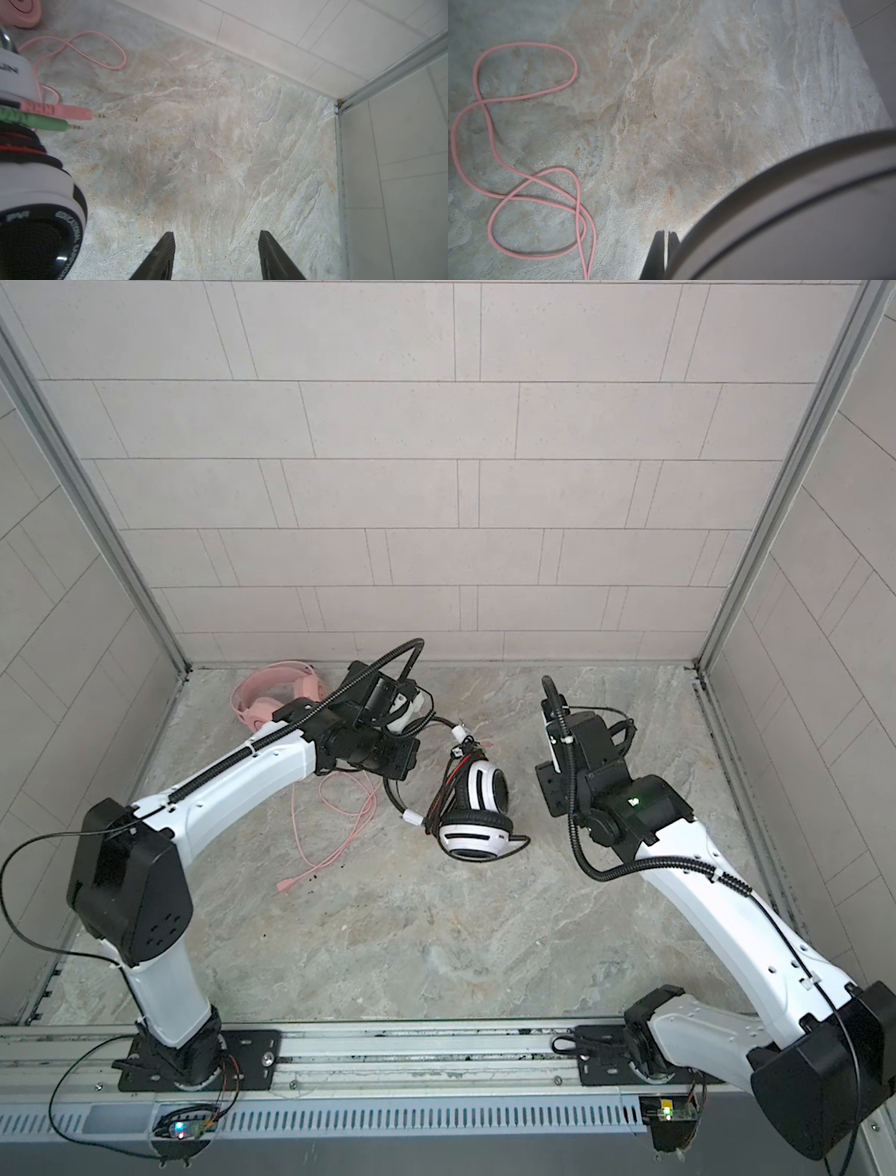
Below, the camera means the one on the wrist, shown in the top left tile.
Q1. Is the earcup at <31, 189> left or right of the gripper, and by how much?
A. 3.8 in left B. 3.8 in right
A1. A.

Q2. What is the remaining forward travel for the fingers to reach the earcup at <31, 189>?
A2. 0.2 in

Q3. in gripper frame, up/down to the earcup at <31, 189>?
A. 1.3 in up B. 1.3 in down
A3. A.

